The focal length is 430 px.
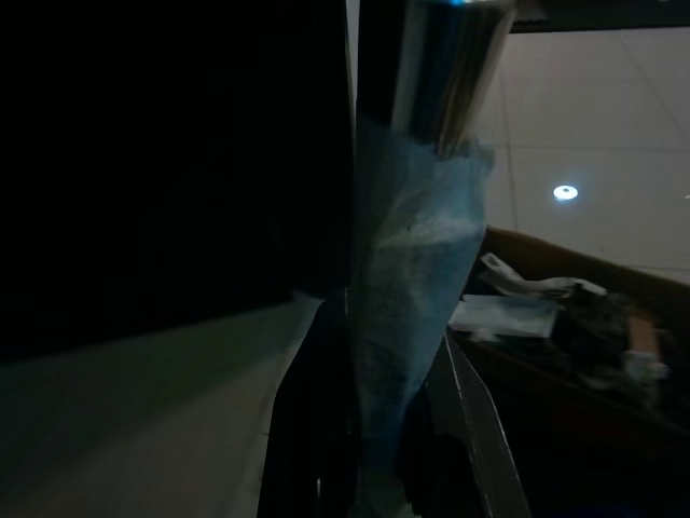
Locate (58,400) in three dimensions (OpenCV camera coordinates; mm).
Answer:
(-578, 278, 848)

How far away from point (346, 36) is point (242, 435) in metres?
0.690

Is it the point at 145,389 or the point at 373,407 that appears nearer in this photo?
the point at 373,407

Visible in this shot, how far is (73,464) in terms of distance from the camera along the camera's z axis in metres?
0.787

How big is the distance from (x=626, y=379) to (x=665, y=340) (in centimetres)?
14.3

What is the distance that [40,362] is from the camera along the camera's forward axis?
2.976ft

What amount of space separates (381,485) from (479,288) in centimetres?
85.2

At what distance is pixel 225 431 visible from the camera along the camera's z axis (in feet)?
2.606

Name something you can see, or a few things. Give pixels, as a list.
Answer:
- handle (453, 64)
- pale bluish cover (414, 323)

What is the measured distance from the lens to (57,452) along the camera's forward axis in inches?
31.44

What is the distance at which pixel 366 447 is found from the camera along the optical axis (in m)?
0.070

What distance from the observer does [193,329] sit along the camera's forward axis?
3.070 ft

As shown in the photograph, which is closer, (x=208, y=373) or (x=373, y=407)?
(x=373, y=407)

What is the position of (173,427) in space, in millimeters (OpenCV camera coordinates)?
(-330, 314, 806)

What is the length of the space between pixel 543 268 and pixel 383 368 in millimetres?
856

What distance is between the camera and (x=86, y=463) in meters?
0.786

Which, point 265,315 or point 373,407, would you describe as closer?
point 373,407

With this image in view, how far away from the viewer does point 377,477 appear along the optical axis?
0.243 ft
